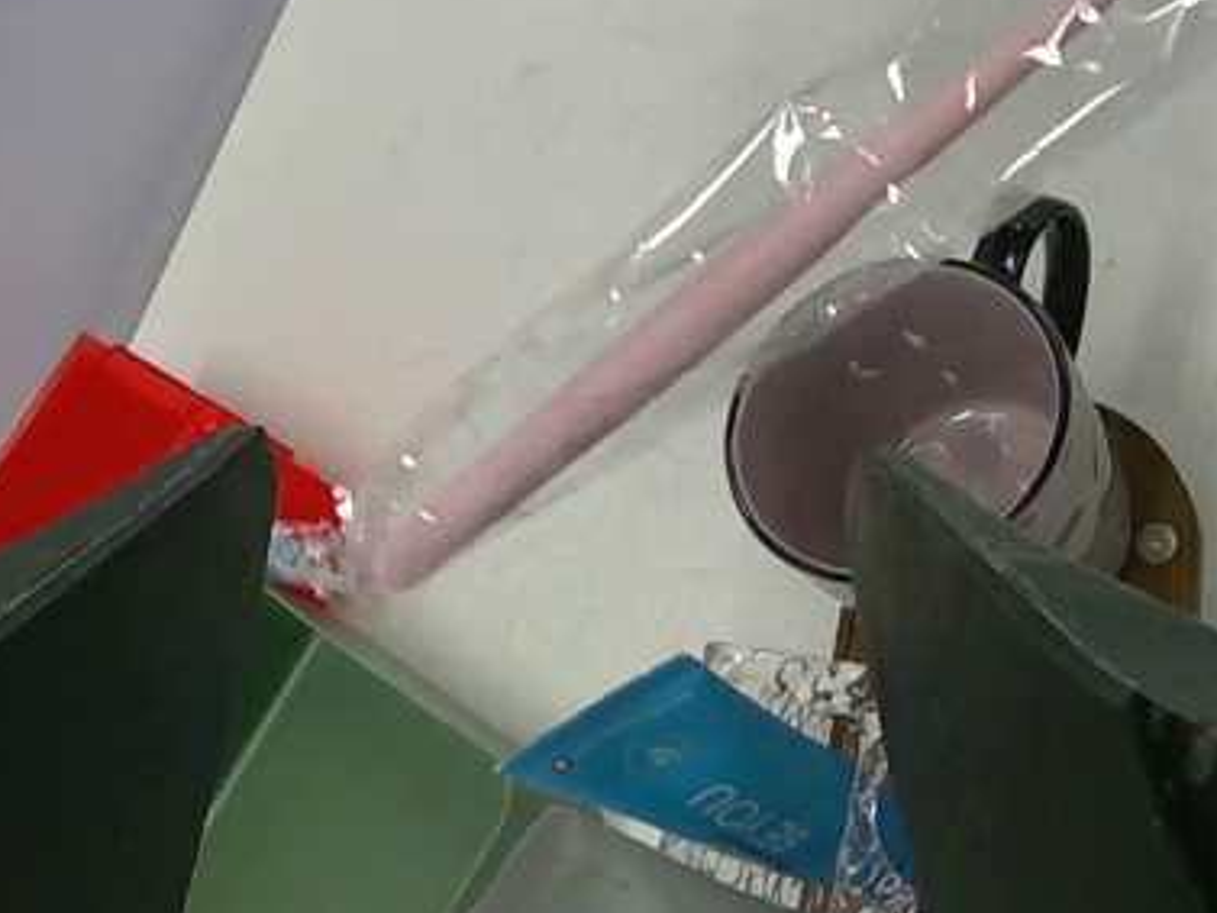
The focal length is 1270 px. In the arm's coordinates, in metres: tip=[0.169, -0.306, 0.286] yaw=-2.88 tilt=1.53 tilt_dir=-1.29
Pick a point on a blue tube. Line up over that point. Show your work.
Blue tube: at (679, 753)
Going straight down, the gripper lands at: (1123, 910)
Offset right in the image ≈ -0.046 m
Offset up in the image ≈ 0.006 m
Image right, in the arm's axes = (cos(yaw), sin(yaw)) = (cos(-2.88), sin(-2.88)) = (-0.966, -0.259)
Image up, in the arm's axes = (-sin(yaw), cos(yaw)) = (0.259, -0.966)
Move = offset right * image right + offset up * image up = -0.046 * (-0.966, -0.259) + 0.006 * (0.259, -0.966) = (0.046, 0.006) m
Target = tip + move = (0.169, -0.306) + (0.046, 0.006) = (0.215, -0.300) m
Distance to move = sqrt(0.046^2 + 0.006^2) = 0.046 m
Lined up before the move (within 0.02 m)? 0.046 >= 0.02, so no
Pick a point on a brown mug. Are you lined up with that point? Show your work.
Brown mug: at (937, 359)
Going straight down, the gripper lands at: (1123, 910)
Offset right in the image ≈ -0.004 m
Offset up in the image ≈ 0.133 m
Image right, in the arm's axes = (cos(yaw), sin(yaw)) = (cos(-2.88), sin(-2.88)) = (-0.966, -0.259)
Image up, in the arm's axes = (-sin(yaw), cos(yaw)) = (0.259, -0.966)
Move = offset right * image right + offset up * image up = -0.004 * (-0.966, -0.259) + 0.133 * (0.259, -0.966) = (0.038, -0.127) m
Target = tip + move = (0.169, -0.306) + (0.038, -0.127) = (0.207, -0.433) m
Distance to move = sqrt(0.038^2 + (-0.127)^2) = 0.133 m
Lined up (within 0.02 m)? 0.133 >= 0.02, so no
